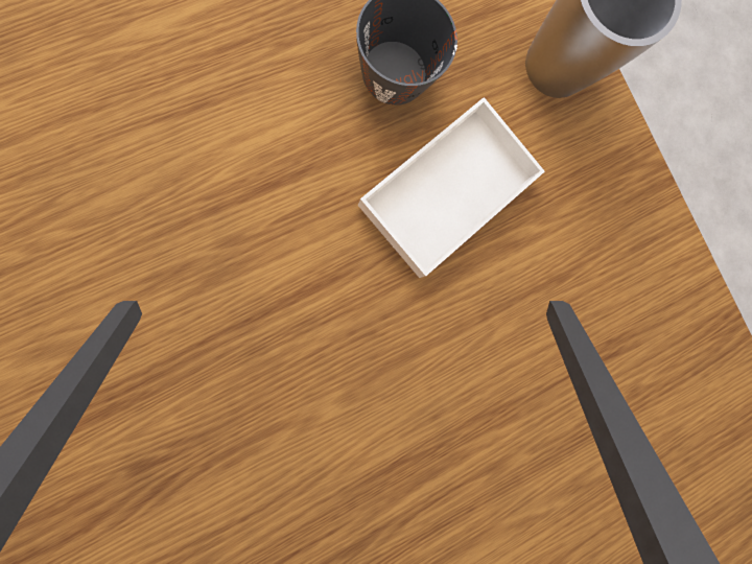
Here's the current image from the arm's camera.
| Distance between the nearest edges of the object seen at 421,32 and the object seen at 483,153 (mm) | 30mm |
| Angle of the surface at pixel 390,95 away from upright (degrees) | 11° |
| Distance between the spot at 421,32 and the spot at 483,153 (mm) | 96mm |
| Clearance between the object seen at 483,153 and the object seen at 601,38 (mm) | 47mm |
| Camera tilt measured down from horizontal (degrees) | 81° |
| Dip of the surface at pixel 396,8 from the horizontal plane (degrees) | 80° |
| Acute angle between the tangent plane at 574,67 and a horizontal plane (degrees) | 85° |
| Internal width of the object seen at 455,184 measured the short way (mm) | 65mm |
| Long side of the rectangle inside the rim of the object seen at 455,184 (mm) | 114mm |
